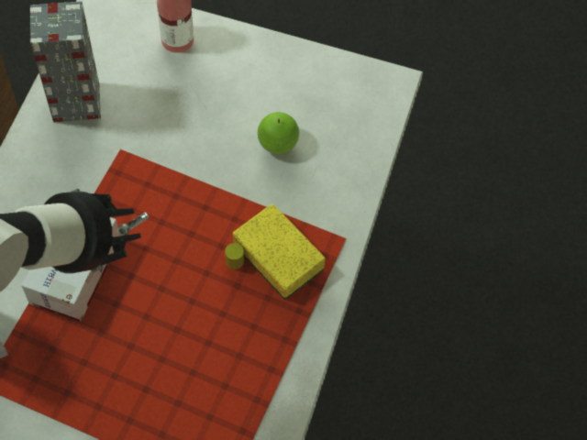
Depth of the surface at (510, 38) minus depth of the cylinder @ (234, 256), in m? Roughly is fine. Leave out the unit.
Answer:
1.3
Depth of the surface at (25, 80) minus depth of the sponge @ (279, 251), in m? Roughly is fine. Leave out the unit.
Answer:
1.2
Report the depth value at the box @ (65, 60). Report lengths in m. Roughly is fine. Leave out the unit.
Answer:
1.5
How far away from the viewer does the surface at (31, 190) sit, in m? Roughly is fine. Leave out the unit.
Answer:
1.6
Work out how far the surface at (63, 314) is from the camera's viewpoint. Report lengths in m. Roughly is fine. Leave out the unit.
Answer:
1.5
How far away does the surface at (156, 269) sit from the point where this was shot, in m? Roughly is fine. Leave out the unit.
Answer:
1.6
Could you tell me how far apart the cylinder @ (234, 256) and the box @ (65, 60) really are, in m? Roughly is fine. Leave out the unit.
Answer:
0.3
